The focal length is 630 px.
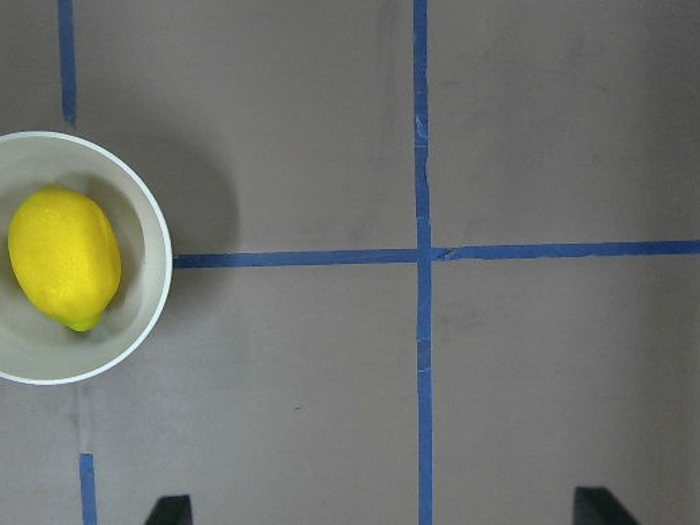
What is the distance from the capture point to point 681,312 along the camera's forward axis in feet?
1.524

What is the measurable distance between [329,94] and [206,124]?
8.7 cm

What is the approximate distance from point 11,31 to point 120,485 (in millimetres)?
326

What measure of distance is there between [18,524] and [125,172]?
27.7 cm

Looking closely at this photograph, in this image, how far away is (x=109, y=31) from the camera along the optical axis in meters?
0.426

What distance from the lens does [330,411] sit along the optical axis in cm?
45.2

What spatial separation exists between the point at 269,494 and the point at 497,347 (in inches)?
7.80

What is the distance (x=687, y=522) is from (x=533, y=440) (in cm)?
13.8

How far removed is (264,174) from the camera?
1.439ft

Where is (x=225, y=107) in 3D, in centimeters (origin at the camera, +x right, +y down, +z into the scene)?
(-8.6, -10.7, 43.4)

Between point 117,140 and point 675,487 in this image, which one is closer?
point 117,140

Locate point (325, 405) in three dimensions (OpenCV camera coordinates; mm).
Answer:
(-18, 104, 452)

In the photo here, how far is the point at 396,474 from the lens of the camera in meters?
0.459

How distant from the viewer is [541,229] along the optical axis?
45.4 cm

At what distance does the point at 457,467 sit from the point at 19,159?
1.193ft

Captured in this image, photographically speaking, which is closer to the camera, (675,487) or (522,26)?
(522,26)

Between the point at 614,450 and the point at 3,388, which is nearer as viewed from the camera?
the point at 3,388

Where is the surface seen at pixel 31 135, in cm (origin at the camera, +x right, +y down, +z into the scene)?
(-18.4, -7.4, 35.9)

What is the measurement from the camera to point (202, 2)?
0.428m

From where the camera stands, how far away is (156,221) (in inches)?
15.48

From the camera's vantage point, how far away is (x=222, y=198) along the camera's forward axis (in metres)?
0.438
